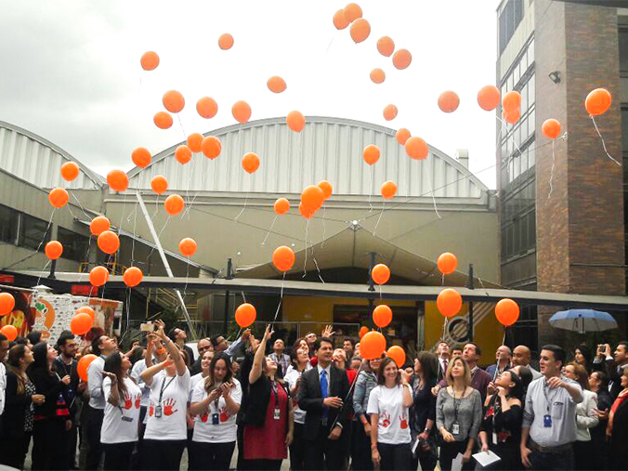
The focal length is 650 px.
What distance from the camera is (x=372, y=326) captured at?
15827mm

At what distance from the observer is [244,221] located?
23.2 m

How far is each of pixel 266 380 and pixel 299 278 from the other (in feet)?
51.5

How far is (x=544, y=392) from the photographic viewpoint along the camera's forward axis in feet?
17.6

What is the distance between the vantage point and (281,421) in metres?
5.71

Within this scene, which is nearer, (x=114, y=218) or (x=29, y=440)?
(x=29, y=440)

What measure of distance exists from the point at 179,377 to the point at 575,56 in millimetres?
15776

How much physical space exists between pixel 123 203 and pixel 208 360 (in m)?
18.6

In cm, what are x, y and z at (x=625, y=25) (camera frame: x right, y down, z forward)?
(861, -580, 1764)

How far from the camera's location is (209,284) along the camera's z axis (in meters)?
14.9

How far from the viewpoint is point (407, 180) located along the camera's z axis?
24.5 m

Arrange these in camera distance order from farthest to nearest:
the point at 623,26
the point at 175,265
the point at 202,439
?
the point at 175,265 > the point at 623,26 > the point at 202,439

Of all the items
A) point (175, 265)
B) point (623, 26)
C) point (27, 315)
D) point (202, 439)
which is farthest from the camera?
point (175, 265)

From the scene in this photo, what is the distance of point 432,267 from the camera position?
1840 cm

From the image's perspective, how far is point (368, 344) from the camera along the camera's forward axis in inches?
233

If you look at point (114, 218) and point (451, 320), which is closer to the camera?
point (451, 320)

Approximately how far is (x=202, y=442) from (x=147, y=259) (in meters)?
17.7

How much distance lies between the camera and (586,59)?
17515 mm

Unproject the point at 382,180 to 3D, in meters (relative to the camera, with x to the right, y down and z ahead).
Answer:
(2.58, -2.07, 24.36)

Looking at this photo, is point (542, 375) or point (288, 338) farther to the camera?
point (288, 338)

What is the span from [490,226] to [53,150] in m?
17.7

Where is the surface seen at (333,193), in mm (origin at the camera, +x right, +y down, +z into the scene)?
(703, -1538, 23755)

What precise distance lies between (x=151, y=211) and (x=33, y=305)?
11.7 m
